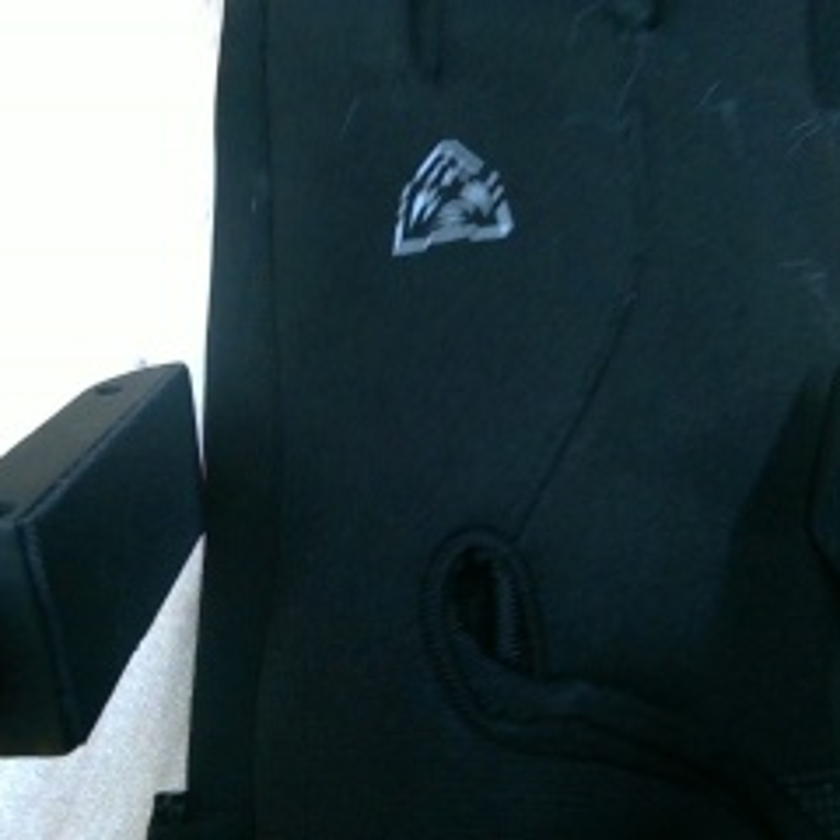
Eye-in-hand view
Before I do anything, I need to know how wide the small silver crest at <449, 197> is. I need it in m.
Probably around 0.015 m.
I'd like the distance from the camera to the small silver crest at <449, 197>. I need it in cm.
11.0 cm, roughly.
